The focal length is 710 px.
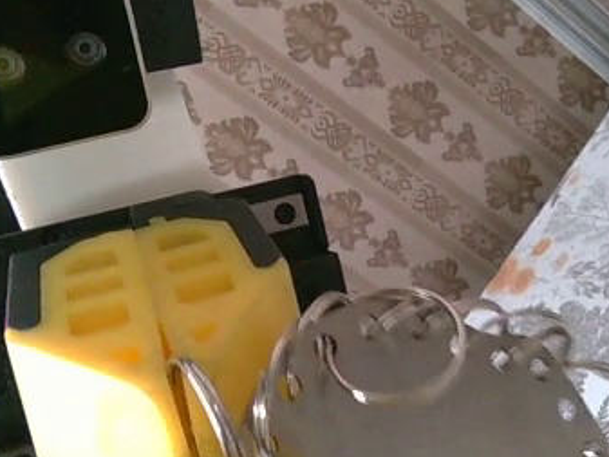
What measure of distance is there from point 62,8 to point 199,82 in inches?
22.25

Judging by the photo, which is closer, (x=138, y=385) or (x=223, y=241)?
(x=138, y=385)

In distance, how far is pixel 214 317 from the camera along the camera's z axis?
11.9cm

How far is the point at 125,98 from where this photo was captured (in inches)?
6.74

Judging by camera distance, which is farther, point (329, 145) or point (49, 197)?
point (329, 145)

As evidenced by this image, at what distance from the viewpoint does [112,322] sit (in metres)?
0.121

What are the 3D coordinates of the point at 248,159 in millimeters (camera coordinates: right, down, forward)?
(-57, -71, 735)

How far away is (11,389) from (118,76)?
8.0cm

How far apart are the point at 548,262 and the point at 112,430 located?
1.983 ft

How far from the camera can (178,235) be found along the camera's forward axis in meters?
0.154

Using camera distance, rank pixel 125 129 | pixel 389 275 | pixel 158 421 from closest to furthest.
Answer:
pixel 158 421 < pixel 125 129 < pixel 389 275

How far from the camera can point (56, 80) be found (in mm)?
164

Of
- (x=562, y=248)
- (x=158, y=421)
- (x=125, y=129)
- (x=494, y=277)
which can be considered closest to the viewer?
(x=158, y=421)

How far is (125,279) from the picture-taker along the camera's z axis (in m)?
0.135

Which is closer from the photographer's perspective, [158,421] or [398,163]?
[158,421]

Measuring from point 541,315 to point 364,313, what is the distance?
1.752 feet

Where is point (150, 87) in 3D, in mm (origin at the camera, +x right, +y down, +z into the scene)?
(-37, -34, 173)

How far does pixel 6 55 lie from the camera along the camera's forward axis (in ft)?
0.522

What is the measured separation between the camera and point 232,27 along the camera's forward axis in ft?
2.330

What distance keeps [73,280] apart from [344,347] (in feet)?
0.184

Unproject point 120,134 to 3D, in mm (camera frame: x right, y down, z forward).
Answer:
(-45, -23, 175)

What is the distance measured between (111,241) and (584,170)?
2.074 feet

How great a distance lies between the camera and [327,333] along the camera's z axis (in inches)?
4.72
